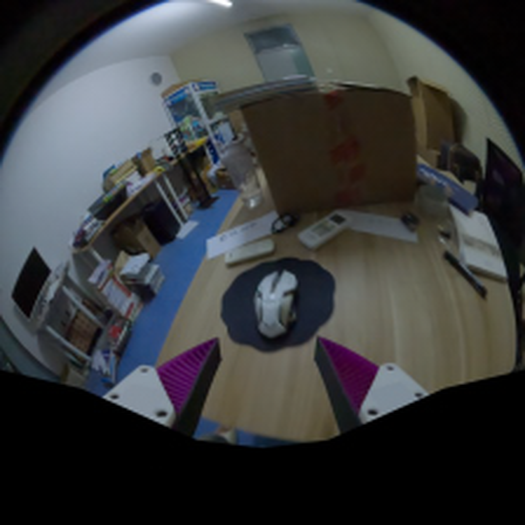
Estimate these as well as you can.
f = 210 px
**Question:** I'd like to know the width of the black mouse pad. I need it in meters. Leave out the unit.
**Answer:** 0.212

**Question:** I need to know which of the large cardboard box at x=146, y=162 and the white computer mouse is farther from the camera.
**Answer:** large cardboard box

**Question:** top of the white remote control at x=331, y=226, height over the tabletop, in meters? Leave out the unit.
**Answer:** 0.018

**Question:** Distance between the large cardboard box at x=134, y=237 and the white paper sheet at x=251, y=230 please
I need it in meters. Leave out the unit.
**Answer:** 1.730

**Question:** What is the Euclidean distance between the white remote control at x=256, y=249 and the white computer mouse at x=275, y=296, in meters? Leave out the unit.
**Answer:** 0.176

